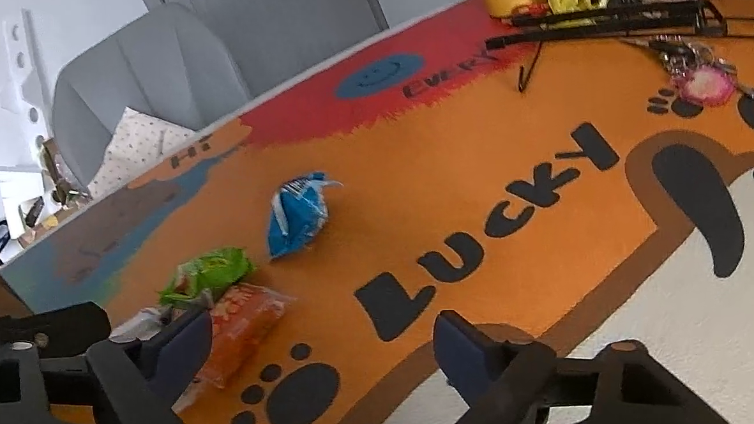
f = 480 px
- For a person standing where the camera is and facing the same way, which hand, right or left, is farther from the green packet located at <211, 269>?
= right
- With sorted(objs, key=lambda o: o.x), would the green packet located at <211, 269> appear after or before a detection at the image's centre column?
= before
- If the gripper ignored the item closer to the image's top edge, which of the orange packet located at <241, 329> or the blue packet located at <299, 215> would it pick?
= the orange packet
